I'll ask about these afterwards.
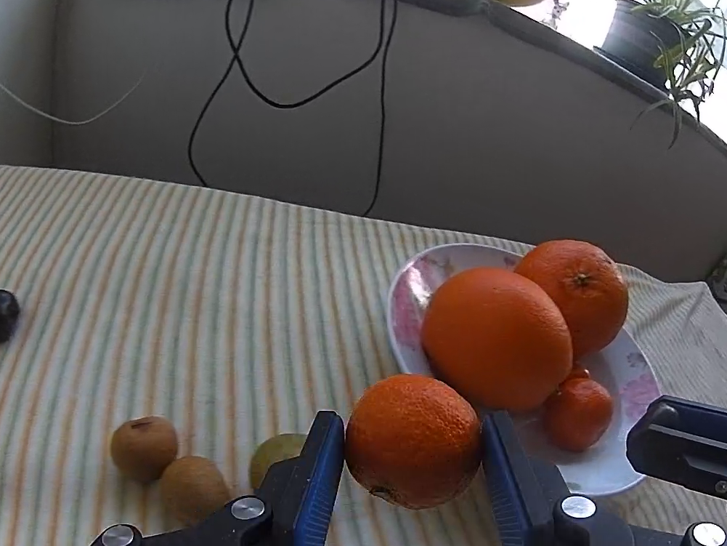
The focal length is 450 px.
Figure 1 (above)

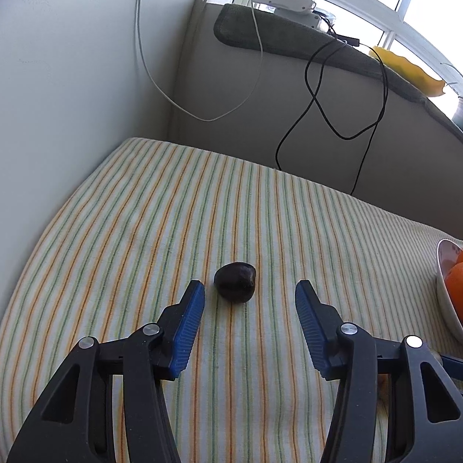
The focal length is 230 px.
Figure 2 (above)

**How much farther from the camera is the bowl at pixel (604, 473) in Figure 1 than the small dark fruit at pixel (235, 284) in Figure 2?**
6.5 cm

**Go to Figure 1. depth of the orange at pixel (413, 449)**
about 10.4 cm

